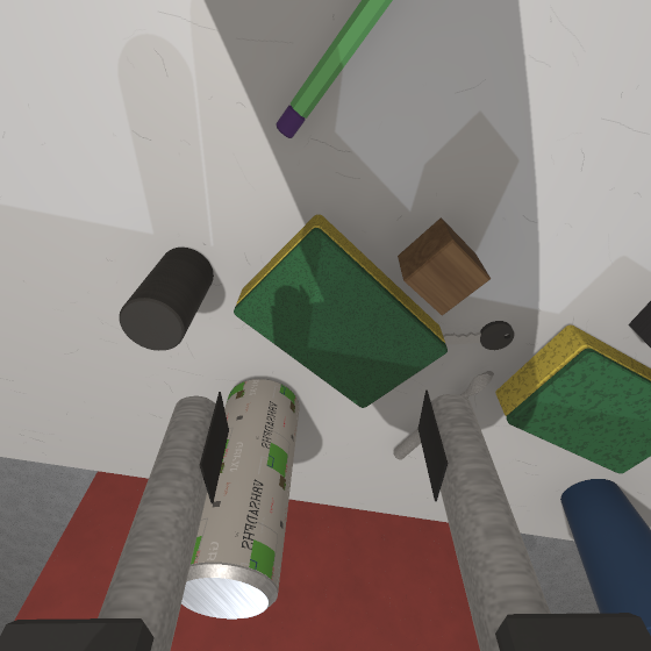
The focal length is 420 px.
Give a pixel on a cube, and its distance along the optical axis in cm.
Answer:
(442,267), 21.1 cm

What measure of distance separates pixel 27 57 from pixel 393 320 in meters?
0.22

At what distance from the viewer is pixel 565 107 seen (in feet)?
0.64

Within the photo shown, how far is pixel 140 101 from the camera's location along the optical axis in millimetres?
201

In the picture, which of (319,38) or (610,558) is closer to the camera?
(319,38)

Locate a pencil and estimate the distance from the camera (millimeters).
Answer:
(331, 64), 181 millimeters

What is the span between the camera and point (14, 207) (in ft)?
0.77

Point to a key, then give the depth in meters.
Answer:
(486, 336), 0.269 meters

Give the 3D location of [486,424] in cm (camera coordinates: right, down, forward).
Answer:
(12.3, 7.6, 32.0)

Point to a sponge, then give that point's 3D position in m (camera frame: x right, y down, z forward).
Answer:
(340, 315), at (0.008, -0.006, 0.236)

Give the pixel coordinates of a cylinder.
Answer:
[167,300]

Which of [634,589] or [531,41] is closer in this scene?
[531,41]

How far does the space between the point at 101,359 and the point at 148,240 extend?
107 mm

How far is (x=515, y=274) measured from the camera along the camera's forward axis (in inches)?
9.70

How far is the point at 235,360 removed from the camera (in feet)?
0.96

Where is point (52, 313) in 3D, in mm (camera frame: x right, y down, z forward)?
(-178, -8, 274)

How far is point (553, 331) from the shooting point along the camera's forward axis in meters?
0.27

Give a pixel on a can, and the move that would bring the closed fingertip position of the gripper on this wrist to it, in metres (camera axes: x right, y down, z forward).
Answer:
(247, 506), offset (-0.040, 0.068, 0.089)

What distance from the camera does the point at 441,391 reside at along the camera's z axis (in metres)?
0.30

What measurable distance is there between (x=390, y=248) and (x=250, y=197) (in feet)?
0.27

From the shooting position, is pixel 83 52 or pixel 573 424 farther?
pixel 573 424

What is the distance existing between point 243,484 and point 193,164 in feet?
0.56

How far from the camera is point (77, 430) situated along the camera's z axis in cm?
34.0
